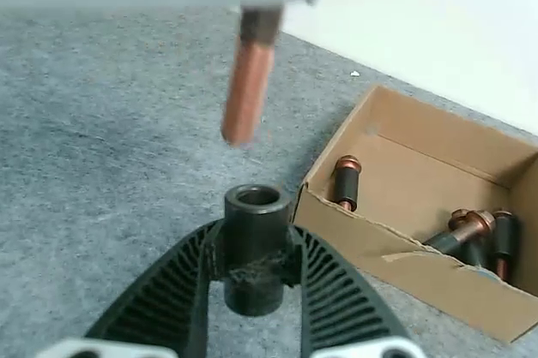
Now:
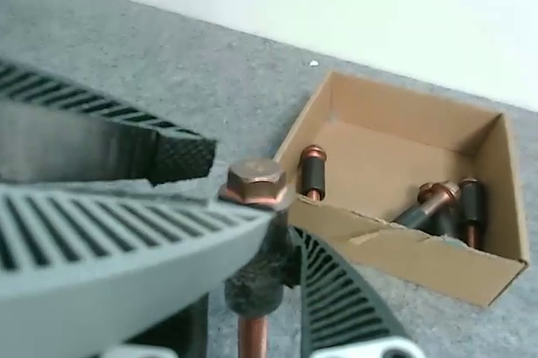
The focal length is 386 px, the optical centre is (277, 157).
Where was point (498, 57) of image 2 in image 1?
out of view
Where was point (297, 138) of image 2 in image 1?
[337, 147]
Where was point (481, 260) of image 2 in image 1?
[513, 296]
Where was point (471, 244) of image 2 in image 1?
[500, 278]
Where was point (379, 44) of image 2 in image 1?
[424, 63]
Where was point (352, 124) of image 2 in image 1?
[388, 140]
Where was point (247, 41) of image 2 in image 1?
[291, 44]
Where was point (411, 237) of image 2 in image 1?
[444, 263]
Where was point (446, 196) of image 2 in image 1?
[480, 226]
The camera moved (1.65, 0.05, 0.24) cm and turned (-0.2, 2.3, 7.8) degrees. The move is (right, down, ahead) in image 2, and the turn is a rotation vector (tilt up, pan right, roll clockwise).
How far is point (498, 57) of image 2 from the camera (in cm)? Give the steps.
Match in image 1: out of view, so can't triangulate
Depth ~ 41.2 cm
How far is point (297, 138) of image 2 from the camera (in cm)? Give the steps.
Match in image 1: (337, 147)
Lens distortion: small
Corrected for the turn = (337, 147) rotated by (0.2, -2.3, -7.8) degrees = (319, 139)
Parallax in x = 319 - 297 = 22 px
Pixels from centre = 319 - 277 = 42 px
Depth = (focal length * move right - pixels from centre * move ahead) / parallax = (386 * 1.65 - 42 * 0.24) / 22 = (636.9 - 10.08) / 22 = 626.82 / 22 = 28.5 cm
